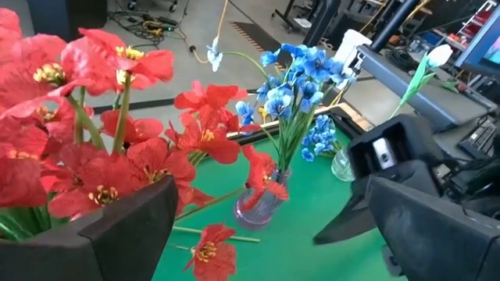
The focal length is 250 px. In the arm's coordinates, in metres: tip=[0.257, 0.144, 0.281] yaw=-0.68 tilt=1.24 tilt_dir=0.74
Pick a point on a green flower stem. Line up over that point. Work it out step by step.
Green flower stem: pixel (190, 230)
Spot straight below the gripper: below the image
Error right in the image ≈ 0.002 m
Error up in the image ≈ 0.131 m
Image right, in the arm's axes = (cos(yaw), sin(yaw)) = (cos(-0.68), sin(-0.68)) = (0.778, -0.629)
Image up, in the arm's axes = (-sin(yaw), cos(yaw)) = (0.629, 0.778)
Move = error right × image right + error up × image up = 0.002 × (0.778, -0.629) + 0.131 × (0.629, 0.778) = (0.084, 0.101) m
Goal = tip + move = (0.257, 0.144) + (0.084, 0.101) = (0.341, 0.245) m
Length of the move = √(0.084² + 0.101²) = 0.131 m
Lined up already (within 0.02 m)? 0.131 ≥ 0.02, so no
